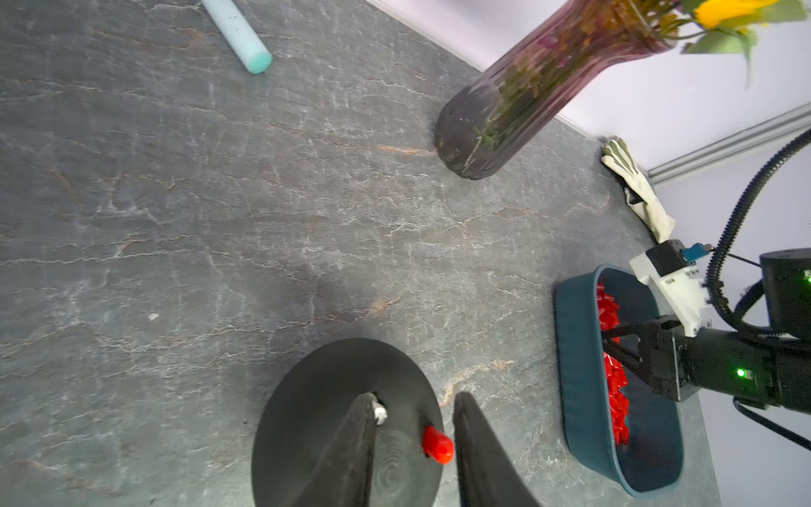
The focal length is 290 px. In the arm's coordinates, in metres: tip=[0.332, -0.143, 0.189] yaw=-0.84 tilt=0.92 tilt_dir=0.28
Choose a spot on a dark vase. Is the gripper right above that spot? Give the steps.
Dark vase: at (595, 34)
Spot straight below the gripper: (340, 388)
Gap right in the image ≈ 0.149 m
Gap up in the image ≈ 0.232 m
Image right, in the arm's axes = (cos(yaw), sin(yaw)) = (cos(-0.84), sin(-0.84)) = (0.667, -0.745)
Image up, in the arm's axes = (-sin(yaw), cos(yaw)) = (0.745, 0.667)
Move = gap right * image right + gap up * image up = 0.149 * (0.667, -0.745) + 0.232 * (0.745, 0.667) = (0.272, 0.044) m
Target = tip + move = (0.332, -0.143) + (0.272, 0.044) = (0.604, -0.099) m
Length of the move = sqrt(0.272^2 + 0.044^2) = 0.276 m
Lined up (within 0.02 m)? 0.276 >= 0.02, so no
